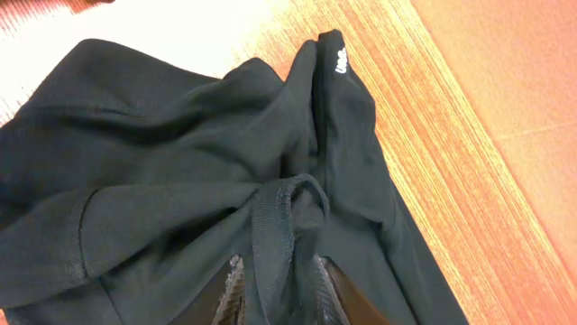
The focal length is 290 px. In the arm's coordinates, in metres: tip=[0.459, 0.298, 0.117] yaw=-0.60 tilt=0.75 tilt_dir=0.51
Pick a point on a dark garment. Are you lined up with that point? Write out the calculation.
Dark garment: at (165, 159)
Going straight down, the gripper lands at: (218, 246)
Gap right in the image ~ -0.041 m
Gap up in the image ~ 0.054 m
Image right, in the arm's axes = (cos(yaw), sin(yaw)) = (cos(-0.60), sin(-0.60)) = (0.825, -0.565)
Image up, in the arm's axes = (-sin(yaw), cos(yaw)) = (0.565, 0.825)
Move = gap right * image right + gap up * image up = -0.041 * (0.825, -0.565) + 0.054 * (0.565, 0.825) = (-0.003, 0.068) m
Goal = tip + move = (0.459, 0.298) + (-0.003, 0.068) = (0.456, 0.366) m
Distance to move = sqrt((-0.003)**2 + 0.068**2) = 0.068 m
Lined up (within 0.02 m)? 0.068 >= 0.02, so no
